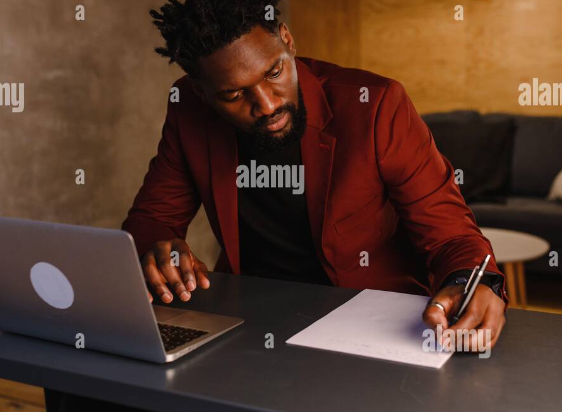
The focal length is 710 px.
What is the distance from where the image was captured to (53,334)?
42.9 inches

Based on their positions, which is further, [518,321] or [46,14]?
[46,14]

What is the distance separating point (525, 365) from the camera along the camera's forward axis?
3.25 ft

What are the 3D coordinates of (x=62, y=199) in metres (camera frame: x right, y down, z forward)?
(-1.02, -0.03, 3.28)

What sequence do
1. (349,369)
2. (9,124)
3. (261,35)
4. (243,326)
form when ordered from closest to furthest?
(349,369), (243,326), (261,35), (9,124)

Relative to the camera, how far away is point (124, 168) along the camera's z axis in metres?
3.69

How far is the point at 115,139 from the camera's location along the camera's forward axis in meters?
3.60

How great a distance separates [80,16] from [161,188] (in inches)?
72.3

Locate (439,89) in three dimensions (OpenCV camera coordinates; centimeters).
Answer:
(108, -79, 482)

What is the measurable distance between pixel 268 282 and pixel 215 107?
426 millimetres

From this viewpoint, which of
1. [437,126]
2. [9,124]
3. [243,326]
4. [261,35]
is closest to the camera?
[243,326]

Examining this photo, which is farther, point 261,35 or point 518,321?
point 261,35

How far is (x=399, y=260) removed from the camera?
1.70 m

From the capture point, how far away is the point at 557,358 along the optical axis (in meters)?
1.02

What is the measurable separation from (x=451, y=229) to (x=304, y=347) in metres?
0.54

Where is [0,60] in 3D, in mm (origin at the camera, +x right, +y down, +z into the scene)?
(-1154, -600, 2886)

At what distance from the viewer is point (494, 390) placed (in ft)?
2.98

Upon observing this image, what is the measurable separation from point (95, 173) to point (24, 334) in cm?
243

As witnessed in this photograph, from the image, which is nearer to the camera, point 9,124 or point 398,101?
point 398,101

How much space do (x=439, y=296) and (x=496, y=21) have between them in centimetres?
391

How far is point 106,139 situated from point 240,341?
8.62 ft

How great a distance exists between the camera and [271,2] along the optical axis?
5.15 ft

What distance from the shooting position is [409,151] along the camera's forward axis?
1603mm
